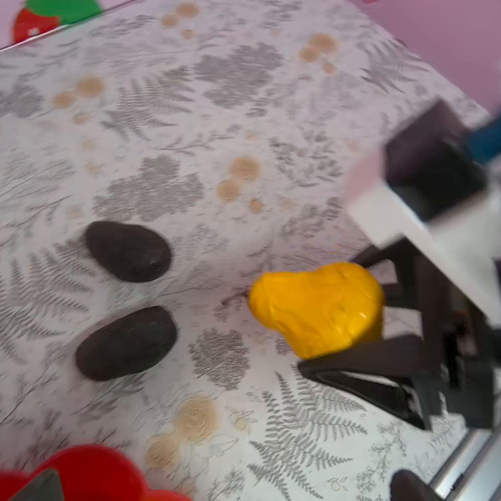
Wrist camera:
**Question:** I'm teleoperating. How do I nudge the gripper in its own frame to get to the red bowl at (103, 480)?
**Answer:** left by 94 millimetres / down by 145 millimetres / forward by 107 millimetres

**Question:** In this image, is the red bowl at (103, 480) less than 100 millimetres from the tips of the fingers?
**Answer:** no

